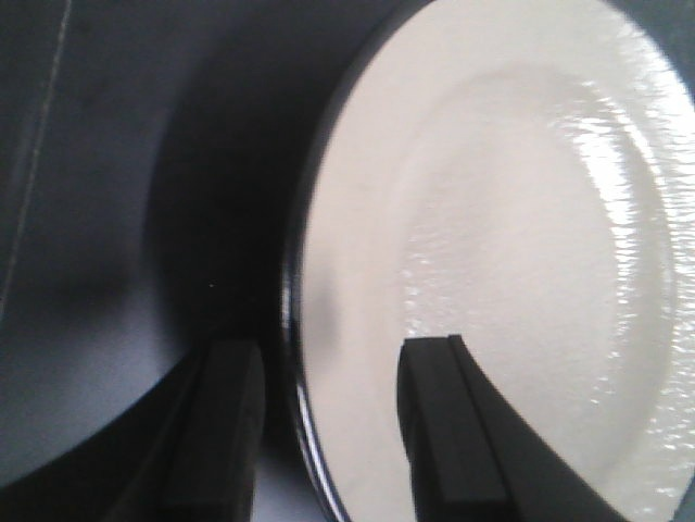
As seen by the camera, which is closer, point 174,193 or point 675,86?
point 174,193

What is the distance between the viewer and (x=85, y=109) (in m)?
0.14

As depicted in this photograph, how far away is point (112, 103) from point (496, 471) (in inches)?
5.06

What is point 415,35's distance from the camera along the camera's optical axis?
0.16 metres

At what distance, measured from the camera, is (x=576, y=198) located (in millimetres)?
217

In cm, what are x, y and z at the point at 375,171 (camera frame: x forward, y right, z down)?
(15.7, 1.2, -1.9)

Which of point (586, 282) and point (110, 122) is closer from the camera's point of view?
point (110, 122)

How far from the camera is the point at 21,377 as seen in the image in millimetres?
133

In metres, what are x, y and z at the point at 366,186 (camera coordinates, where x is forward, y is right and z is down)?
(0.155, 0.009, -0.015)

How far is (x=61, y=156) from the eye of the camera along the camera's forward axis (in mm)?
138

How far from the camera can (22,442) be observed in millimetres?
132

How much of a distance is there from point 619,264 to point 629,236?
0.043ft

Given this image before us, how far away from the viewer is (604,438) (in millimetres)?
219

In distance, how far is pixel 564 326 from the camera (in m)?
0.21

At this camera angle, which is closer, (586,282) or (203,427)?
(203,427)

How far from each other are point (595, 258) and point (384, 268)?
0.11 m

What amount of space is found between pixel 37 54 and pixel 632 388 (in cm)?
24.6

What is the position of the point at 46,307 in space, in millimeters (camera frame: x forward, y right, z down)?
(136, -72, 17)

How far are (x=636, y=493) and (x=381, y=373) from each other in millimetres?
137

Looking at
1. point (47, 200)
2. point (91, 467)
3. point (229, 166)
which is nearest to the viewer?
point (91, 467)

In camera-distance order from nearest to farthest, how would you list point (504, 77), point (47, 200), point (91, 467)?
point (91, 467) → point (47, 200) → point (504, 77)

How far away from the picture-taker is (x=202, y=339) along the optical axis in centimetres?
15.5

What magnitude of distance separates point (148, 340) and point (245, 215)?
4.5 cm
